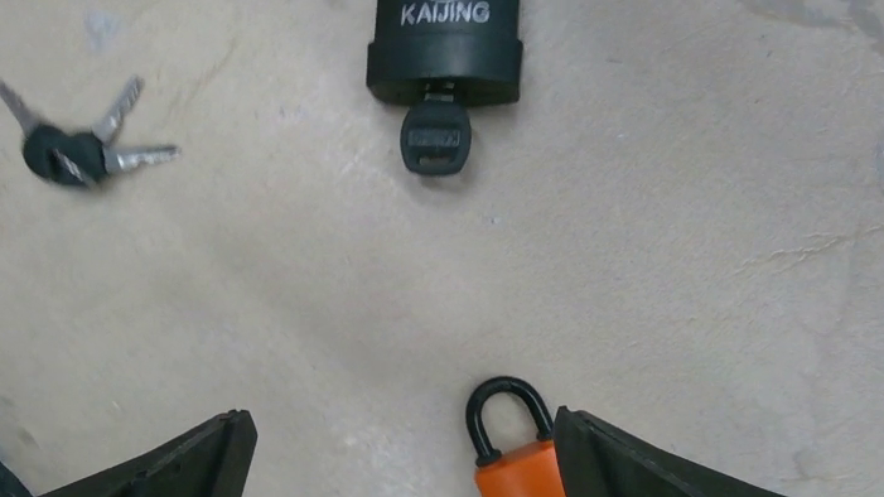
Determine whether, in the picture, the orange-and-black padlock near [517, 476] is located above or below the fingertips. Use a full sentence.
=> The orange-and-black padlock near [517, 476] appears below the fingertips in the picture.
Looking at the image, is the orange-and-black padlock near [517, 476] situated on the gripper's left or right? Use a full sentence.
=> To line up with the orange-and-black padlock near [517, 476], the gripper must shift right.
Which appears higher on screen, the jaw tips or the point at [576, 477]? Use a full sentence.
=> The jaw tips are higher in the shot.
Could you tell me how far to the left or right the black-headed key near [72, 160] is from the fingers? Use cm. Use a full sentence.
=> For the fingers to line up with the black-headed key near [72, 160], the hand should shift 13.8 centimetres to the left.
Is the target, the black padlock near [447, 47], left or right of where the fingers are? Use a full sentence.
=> Horizontally, the black padlock near [447, 47] is offset from the gripper to the right.
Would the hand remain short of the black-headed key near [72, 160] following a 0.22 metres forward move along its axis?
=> No.
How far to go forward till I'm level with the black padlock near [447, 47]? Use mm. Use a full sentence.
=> The remaining forward travel before the fingers are even with the black padlock near [447, 47] is 114 millimetres.
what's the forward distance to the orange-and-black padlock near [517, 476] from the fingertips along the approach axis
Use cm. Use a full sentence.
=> Looking down the gripper's axis, the fingertips are behind the orange-and-black padlock near [517, 476] by 1.3 centimetres.
